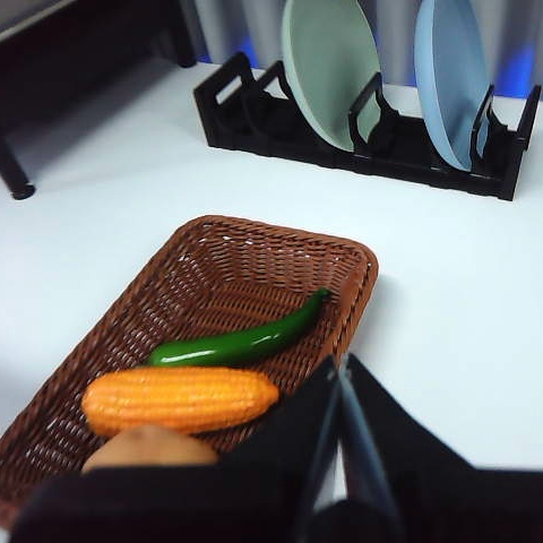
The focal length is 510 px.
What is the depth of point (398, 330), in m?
0.461
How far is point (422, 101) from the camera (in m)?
0.496
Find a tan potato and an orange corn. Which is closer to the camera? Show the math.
Tan potato: pixel (149, 449), depth ≈ 32.1 cm
Orange corn: pixel (179, 399), depth ≈ 35.8 cm
Compare the depths: 32.1 < 35.8
Answer: tan potato
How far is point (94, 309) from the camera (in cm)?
50.3
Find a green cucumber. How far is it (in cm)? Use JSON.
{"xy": [241, 343], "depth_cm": 40.6}
